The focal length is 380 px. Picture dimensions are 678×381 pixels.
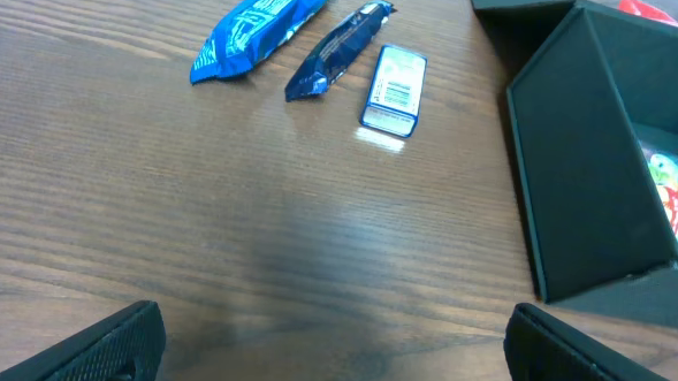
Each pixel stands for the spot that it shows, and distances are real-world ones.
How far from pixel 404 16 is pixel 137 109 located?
0.269 meters

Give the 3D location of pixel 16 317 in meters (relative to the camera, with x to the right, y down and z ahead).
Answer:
(-0.149, 0.059, 0.169)

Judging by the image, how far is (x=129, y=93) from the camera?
253 millimetres

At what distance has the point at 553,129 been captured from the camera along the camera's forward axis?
0.263 meters

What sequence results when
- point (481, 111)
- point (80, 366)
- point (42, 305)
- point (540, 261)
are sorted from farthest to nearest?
point (481, 111) → point (540, 261) → point (42, 305) → point (80, 366)

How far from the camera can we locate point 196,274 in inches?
7.72

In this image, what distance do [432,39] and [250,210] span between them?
256 mm

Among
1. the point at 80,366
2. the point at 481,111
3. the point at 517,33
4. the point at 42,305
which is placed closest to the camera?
the point at 80,366

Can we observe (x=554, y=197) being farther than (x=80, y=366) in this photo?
Yes

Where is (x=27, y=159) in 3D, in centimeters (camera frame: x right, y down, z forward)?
(-18.2, -1.8, 21.2)

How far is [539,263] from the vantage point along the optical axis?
0.239 meters

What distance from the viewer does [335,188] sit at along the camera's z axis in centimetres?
24.5

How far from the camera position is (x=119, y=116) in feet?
0.791

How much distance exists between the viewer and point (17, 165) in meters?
0.209

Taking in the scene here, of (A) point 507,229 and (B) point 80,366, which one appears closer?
(B) point 80,366

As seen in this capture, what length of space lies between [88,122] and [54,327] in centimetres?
12.8

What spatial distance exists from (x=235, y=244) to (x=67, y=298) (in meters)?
0.083

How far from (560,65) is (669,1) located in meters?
0.454

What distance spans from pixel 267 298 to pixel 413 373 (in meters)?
0.084

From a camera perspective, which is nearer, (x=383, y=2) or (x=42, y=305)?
(x=42, y=305)

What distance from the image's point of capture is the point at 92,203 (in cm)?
20.6

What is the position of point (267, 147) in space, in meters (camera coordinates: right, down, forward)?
(-0.048, -0.029, 0.251)

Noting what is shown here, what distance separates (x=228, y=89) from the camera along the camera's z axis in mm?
274
